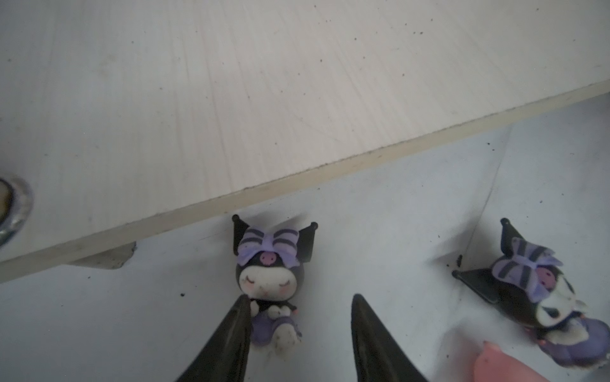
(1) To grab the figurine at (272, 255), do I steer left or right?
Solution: Should be left.
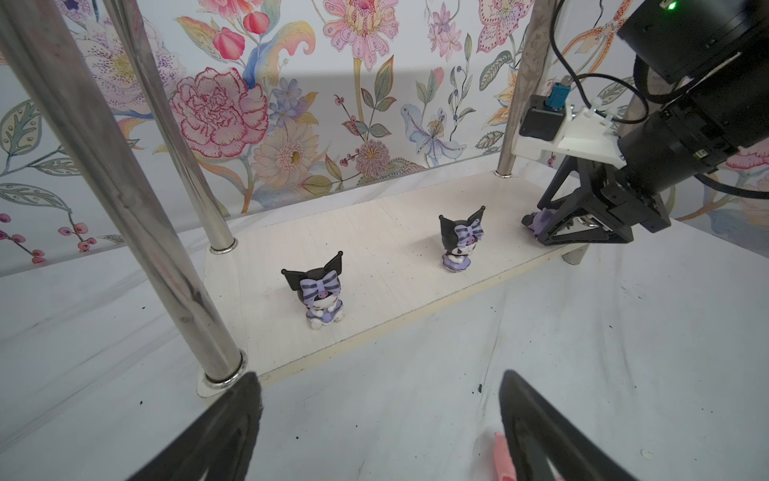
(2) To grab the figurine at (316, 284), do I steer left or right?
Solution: Should be left.
